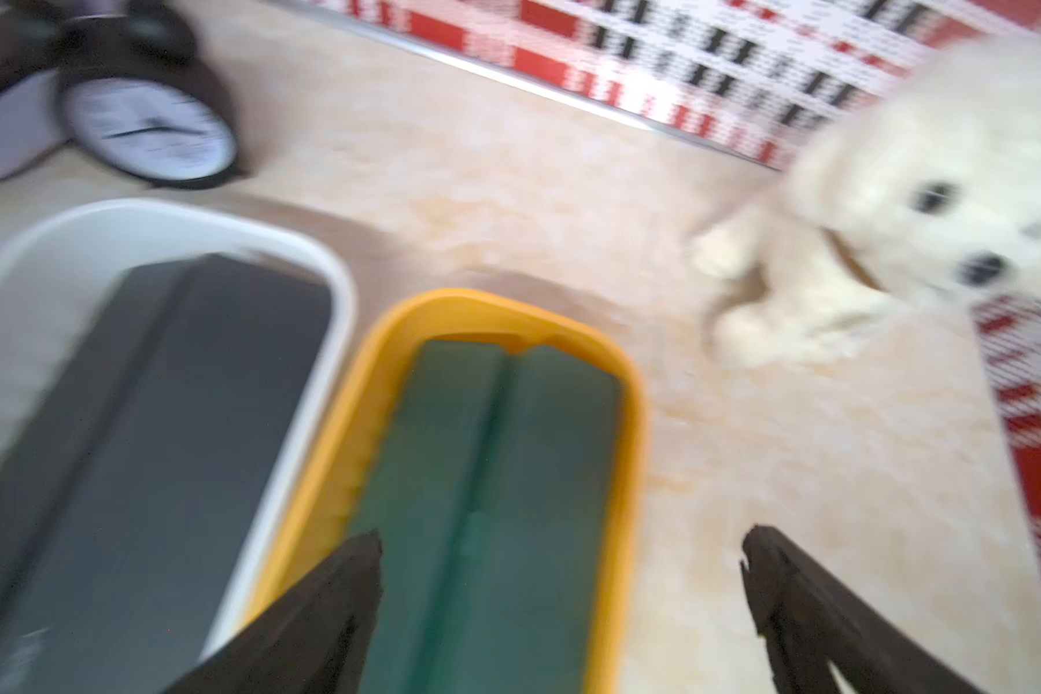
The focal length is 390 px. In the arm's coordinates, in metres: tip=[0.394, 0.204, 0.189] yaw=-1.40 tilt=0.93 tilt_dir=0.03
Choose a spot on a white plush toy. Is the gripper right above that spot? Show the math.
White plush toy: pixel (946, 196)
Going straight down, the gripper lands at: (520, 553)
Gap right in the picture ≈ 0.182 m
Gap up in the picture ≈ 0.143 m
Picture right, in the arm's axes = (cos(yaw), sin(yaw)) = (cos(-1.40), sin(-1.40)) = (0.170, -0.985)
Picture up, in the arm's axes = (-sin(yaw), cos(yaw)) = (0.985, 0.170)
Move = gap right × picture right + gap up × picture up = 0.182 × (0.170, -0.985) + 0.143 × (0.985, 0.170) = (0.172, -0.155) m
Target = tip + move = (0.394, 0.204) + (0.172, -0.155) = (0.566, 0.049) m
Length of the move = √(0.172² + (-0.155)²) = 0.232 m
Lined up (within 0.02 m)? 0.232 ≥ 0.02, so no
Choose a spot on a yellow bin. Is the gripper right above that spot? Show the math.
Yellow bin: pixel (449, 314)
Going straight down, the gripper lands at: (520, 553)
Gap right in the picture ≈ -0.050 m
Gap up in the picture ≈ 0.122 m
Picture right, in the arm's axes = (cos(yaw), sin(yaw)) = (cos(-1.40), sin(-1.40)) = (0.170, -0.985)
Picture up, in the arm's axes = (-sin(yaw), cos(yaw)) = (0.985, 0.170)
Move = gap right × picture right + gap up × picture up = -0.050 × (0.170, -0.985) + 0.122 × (0.985, 0.170) = (0.112, 0.070) m
Target = tip + move = (0.394, 0.204) + (0.112, 0.070) = (0.506, 0.274) m
Length of the move = √(0.112² + 0.070²) = 0.132 m
Lined up (within 0.02 m)? 0.132 ≥ 0.02, so no
